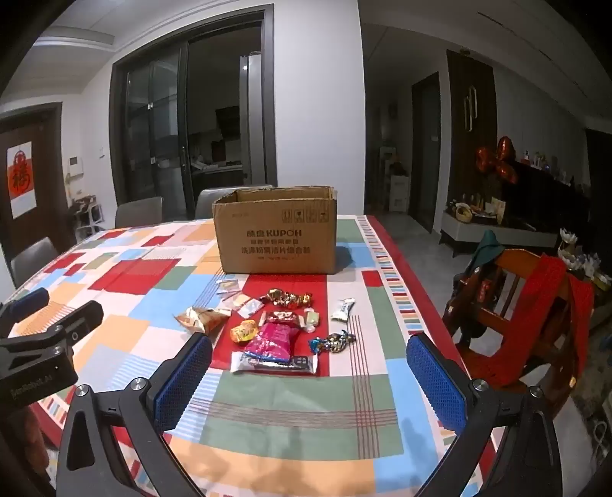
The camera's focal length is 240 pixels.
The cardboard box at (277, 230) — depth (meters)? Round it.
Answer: I'd say 0.43 m.
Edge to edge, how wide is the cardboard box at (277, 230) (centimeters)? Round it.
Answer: Looks like 23 cm.
